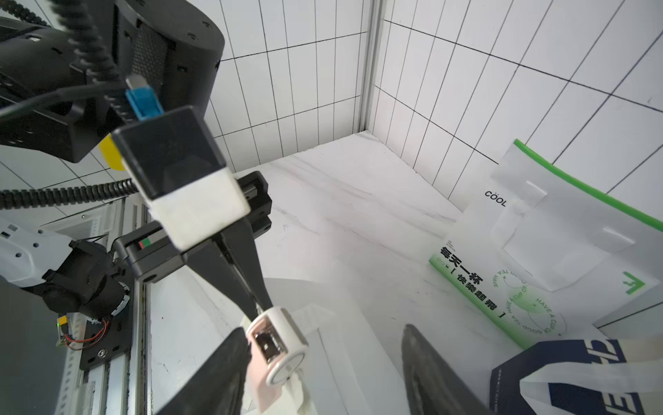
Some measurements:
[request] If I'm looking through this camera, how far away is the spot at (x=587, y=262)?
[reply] That's 29 cm.
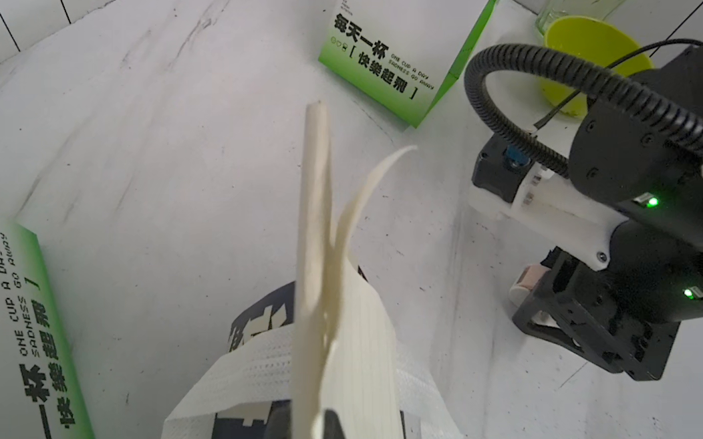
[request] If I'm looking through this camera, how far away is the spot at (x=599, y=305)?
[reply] That's 28 cm.
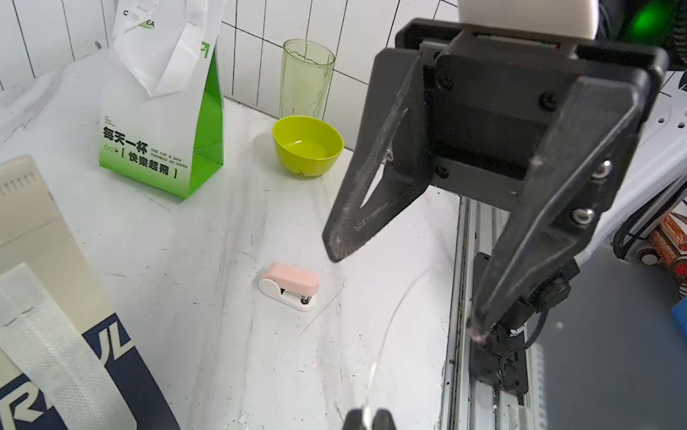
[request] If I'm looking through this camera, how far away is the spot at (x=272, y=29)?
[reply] That's 70 cm.
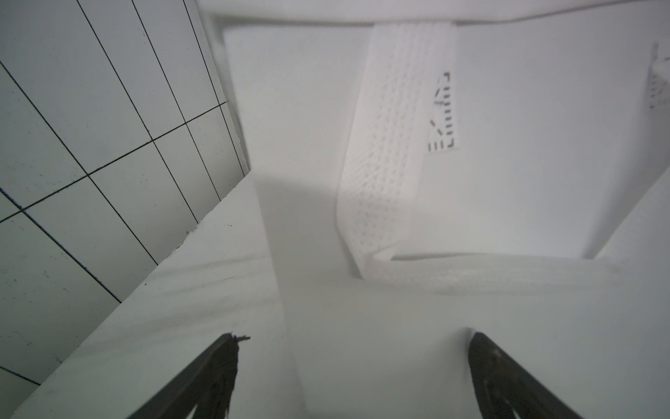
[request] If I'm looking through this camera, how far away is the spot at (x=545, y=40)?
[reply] That's 6 cm.
